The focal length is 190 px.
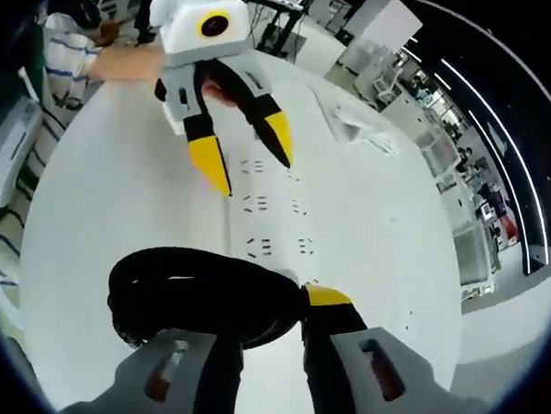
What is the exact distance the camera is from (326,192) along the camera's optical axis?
0.964ft

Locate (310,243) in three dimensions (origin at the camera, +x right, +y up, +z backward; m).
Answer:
(0.039, -0.040, -0.212)

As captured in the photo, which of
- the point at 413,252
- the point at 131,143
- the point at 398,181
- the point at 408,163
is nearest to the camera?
the point at 131,143

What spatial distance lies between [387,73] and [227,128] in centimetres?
352.6

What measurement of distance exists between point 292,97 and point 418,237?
1.490 feet

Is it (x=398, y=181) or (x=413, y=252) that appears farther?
(x=398, y=181)

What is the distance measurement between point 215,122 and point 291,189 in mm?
150

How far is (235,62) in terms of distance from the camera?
0.471ft

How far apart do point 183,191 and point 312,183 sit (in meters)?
0.18

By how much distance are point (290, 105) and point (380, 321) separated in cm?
43.3

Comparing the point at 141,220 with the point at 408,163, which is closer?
the point at 141,220

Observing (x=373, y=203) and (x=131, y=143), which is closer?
(x=131, y=143)

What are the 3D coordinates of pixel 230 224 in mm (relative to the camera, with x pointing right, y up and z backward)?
(-48, -20, -207)

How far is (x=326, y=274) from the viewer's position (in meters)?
0.23

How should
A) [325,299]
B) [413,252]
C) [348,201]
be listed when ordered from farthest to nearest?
[413,252] > [348,201] > [325,299]

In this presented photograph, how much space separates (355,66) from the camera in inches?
117.50

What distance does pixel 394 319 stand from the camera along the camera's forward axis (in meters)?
0.26

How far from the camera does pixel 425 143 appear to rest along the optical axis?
176.1 centimetres

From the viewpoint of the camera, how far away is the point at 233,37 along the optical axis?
12.0cm

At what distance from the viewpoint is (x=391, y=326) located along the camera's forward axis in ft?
0.81

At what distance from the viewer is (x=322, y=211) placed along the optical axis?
0.899 ft

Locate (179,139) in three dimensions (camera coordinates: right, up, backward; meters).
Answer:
(-0.124, 0.086, -0.219)

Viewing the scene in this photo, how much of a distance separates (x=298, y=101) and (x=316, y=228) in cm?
28.7
